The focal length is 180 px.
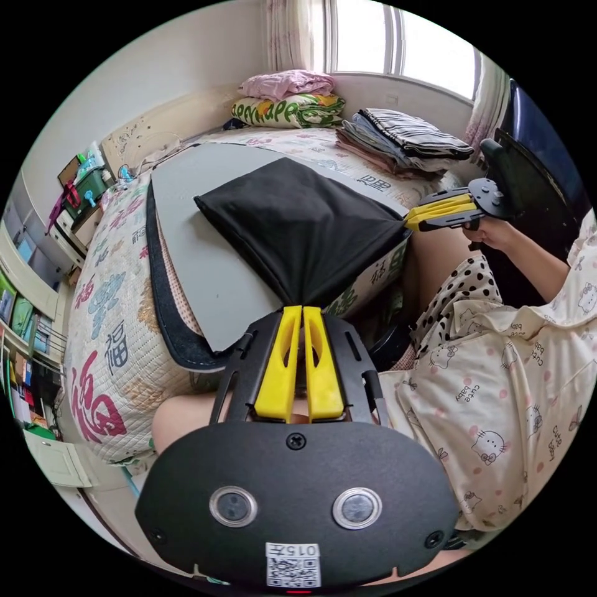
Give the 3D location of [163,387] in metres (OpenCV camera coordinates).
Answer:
(-0.226, 0.137, 0.218)

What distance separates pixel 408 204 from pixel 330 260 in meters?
0.36

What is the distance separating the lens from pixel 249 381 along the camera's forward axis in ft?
0.23

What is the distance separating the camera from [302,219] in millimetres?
264

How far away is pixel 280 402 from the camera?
0.06 meters

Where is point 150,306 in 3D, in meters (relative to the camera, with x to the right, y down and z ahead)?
(-0.263, 0.003, 0.241)

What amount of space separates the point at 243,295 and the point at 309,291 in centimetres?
9.2

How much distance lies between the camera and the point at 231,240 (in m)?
0.28

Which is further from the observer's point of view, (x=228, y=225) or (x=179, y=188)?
(x=179, y=188)

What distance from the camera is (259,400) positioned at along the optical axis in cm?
6.3

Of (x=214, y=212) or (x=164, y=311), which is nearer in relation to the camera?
(x=164, y=311)

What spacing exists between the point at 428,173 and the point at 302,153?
49.6 centimetres

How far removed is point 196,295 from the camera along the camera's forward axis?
0.24 meters

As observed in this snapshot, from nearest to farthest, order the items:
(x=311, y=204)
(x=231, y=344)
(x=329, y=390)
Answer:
1. (x=329, y=390)
2. (x=231, y=344)
3. (x=311, y=204)

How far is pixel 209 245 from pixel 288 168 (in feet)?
0.93

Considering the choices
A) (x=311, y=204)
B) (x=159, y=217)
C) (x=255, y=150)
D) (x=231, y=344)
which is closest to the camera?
(x=231, y=344)

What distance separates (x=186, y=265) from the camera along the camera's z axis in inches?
10.48

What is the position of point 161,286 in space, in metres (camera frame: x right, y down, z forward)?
(-0.247, -0.033, 0.252)

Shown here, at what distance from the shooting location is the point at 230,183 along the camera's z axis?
327 mm

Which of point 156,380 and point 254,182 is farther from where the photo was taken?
point 254,182

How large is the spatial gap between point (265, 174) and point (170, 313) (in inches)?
14.34

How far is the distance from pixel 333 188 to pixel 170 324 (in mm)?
407

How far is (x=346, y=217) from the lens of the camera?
0.27 m
